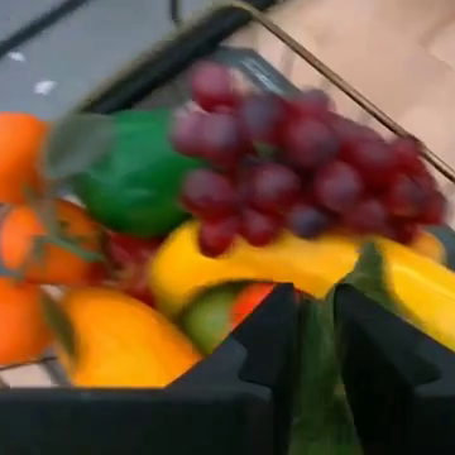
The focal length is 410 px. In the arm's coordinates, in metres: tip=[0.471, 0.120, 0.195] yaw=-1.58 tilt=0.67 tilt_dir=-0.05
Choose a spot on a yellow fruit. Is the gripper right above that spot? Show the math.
Yellow fruit: pixel (286, 258)
Where the gripper would land: (282, 344)
Gap right in the image: about -0.004 m
Gap up in the image: about 0.028 m
Image right, in the arm's axes = (cos(yaw), sin(yaw)) = (cos(-1.58), sin(-1.58)) = (-0.009, -1.000)
Image up, in the arm's axes = (-sin(yaw), cos(yaw)) = (1.000, -0.009)
Move = gap right * image right + gap up * image up = -0.004 * (-0.009, -1.000) + 0.028 * (1.000, -0.009) = (0.028, 0.004) m
Target = tip + move = (0.471, 0.120) + (0.028, 0.004) = (0.499, 0.124) m
Distance to move = sqrt(0.028^2 + 0.004^2) = 0.028 m
Lined up (within 0.02 m)? 0.028 >= 0.02, so no
